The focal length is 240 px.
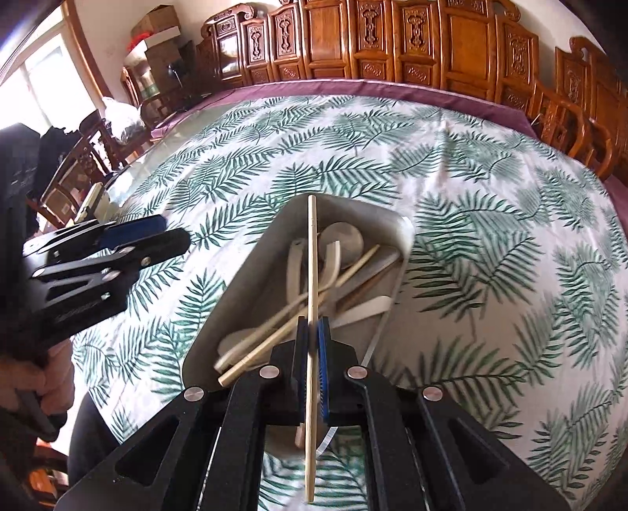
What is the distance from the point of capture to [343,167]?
0.330 metres

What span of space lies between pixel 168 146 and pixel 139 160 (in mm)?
132

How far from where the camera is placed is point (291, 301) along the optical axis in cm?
20.0

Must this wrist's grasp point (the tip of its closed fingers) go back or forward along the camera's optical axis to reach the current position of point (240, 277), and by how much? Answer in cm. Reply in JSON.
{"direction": "forward", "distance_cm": 6.6}

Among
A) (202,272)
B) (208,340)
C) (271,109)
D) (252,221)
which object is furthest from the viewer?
(271,109)

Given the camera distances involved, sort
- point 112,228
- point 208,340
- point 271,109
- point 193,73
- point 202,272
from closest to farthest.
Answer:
1. point 112,228
2. point 208,340
3. point 202,272
4. point 271,109
5. point 193,73

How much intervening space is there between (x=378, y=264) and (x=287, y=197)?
16.0cm

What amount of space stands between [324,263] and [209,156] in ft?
1.283

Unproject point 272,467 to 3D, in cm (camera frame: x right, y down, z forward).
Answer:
(-3.3, 16.9, 14.8)

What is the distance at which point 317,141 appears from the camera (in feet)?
1.264

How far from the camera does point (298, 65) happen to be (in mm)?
996

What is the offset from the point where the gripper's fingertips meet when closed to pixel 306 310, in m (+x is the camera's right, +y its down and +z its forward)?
(-0.006, -0.001, 0.061)

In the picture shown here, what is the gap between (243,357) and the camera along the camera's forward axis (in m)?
0.174

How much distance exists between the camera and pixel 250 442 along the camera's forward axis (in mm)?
49

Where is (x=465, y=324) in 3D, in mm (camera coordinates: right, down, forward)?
(140, 54, 185)

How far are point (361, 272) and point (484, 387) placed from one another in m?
0.160

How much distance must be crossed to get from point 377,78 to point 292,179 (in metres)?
1.024

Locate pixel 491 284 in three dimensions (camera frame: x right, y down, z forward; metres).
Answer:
(0.182, 0.020, 0.198)

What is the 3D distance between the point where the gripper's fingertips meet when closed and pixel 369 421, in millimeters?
74

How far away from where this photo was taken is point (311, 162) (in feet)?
1.151

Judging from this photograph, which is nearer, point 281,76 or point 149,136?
point 281,76

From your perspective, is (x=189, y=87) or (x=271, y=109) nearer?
(x=271, y=109)

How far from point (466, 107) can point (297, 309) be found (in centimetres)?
97.5

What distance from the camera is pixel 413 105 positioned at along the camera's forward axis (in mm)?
429

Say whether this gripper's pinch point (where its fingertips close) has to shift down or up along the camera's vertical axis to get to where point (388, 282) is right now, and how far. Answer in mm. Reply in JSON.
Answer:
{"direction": "up", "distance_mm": 21}

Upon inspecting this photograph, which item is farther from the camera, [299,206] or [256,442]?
[299,206]

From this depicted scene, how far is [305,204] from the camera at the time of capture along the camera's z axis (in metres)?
0.232
